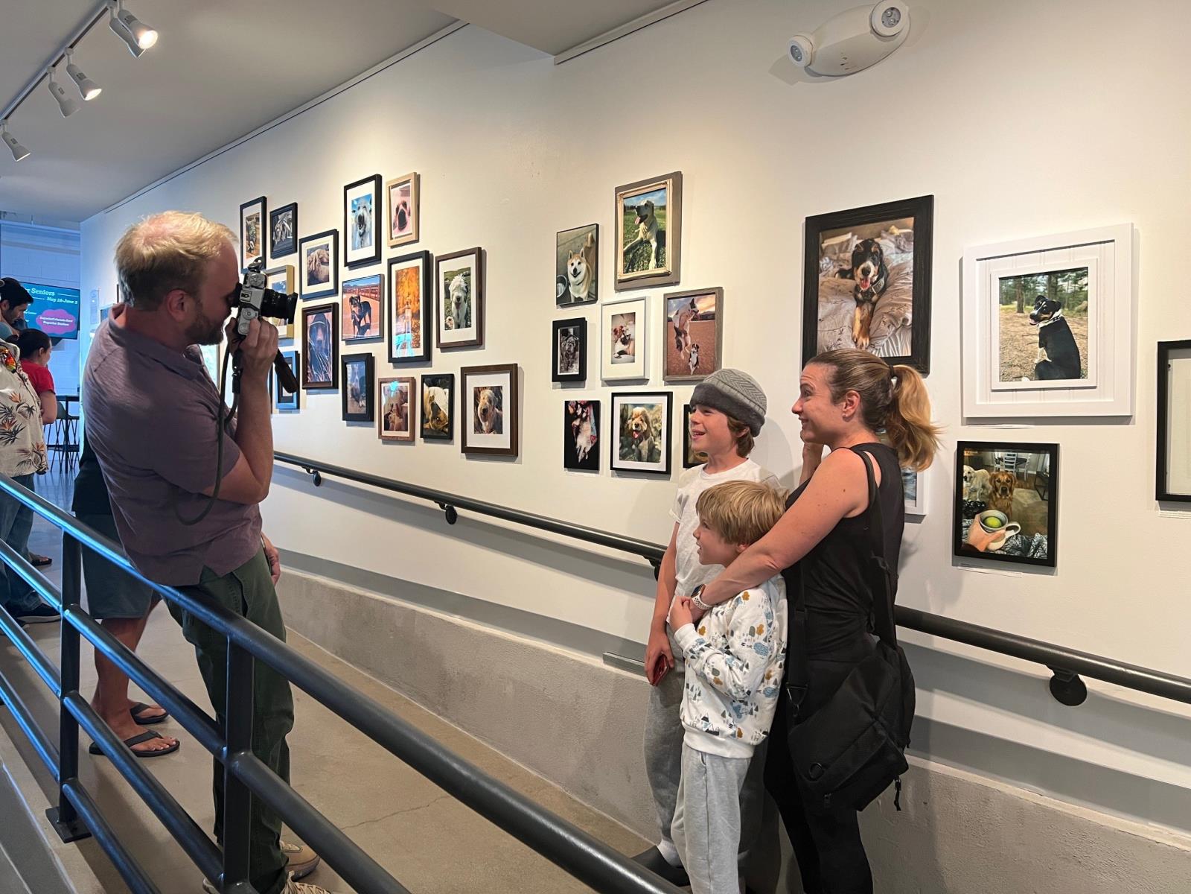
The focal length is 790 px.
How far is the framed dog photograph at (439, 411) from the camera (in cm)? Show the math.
Opposite edges: (437, 373), (436, 441)
Actual size ≈ 31.0 cm
Size in pixels = √((437 - 436)² + (441 - 373)²) = 68 px
Depth = focal length · actual size / size in pixels = 790 · 31.0 / 68 = 360.1 cm
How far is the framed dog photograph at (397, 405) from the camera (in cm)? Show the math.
Opposite edges: (397, 377), (397, 440)
Actual size ≈ 31.3 cm
Size in pixels = 440 - 377 = 63 px
Depth = focal length · actual size / size in pixels = 790 · 31.3 / 63 = 392.5 cm
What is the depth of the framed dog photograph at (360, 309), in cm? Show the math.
Opposite edges: (362, 276), (362, 342)
Actual size ≈ 33.9 cm
Size in pixels = 342 - 276 = 66 px
Depth = focal length · actual size / size in pixels = 790 · 33.9 / 66 = 405.8 cm
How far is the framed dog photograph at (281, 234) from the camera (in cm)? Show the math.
Opposite edges: (282, 206), (282, 257)
Actual size ≈ 29.8 cm
Size in pixels = 257 - 206 = 51 px
Depth = focal length · actual size / size in pixels = 790 · 29.8 / 51 = 461.6 cm
